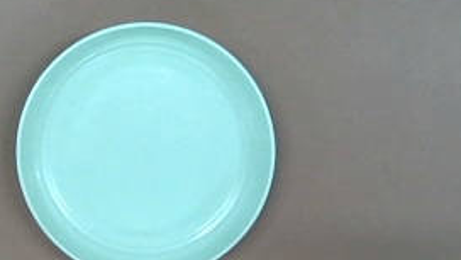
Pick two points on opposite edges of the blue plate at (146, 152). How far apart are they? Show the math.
Real size ≈ 19.7 cm
Opposite edges: (17, 151), (273, 151)
Apparent size = 273 − 17 = 256 px
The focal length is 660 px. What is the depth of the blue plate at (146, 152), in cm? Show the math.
Distance = focal length × real size ÷ apparent size = 660 × 19.7 ÷ 256 = 50.8 cm
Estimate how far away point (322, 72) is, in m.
0.513
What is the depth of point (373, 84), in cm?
51.5
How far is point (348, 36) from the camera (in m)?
0.507
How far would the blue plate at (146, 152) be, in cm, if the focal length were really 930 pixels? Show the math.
Distance = focal length × real size ÷ apparent size = 930 × 19.7 ÷ 256 = 71.6 cm
